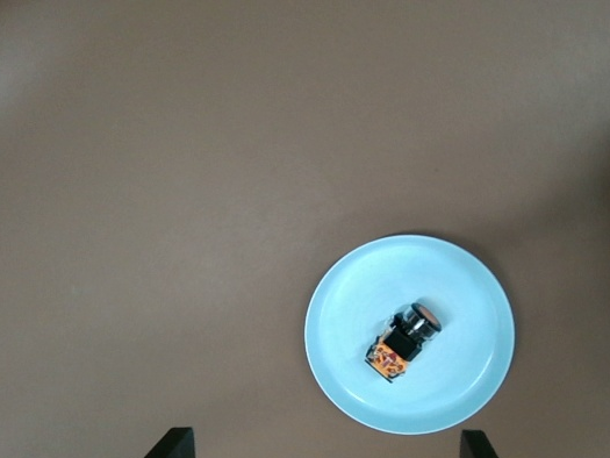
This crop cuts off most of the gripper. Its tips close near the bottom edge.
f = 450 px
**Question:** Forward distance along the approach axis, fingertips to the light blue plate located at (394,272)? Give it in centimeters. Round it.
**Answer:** Looks like 24 centimeters.

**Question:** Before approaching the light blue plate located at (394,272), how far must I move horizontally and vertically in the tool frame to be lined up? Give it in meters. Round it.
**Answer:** Go 0.04 meters to the right and 0.05 meters up.

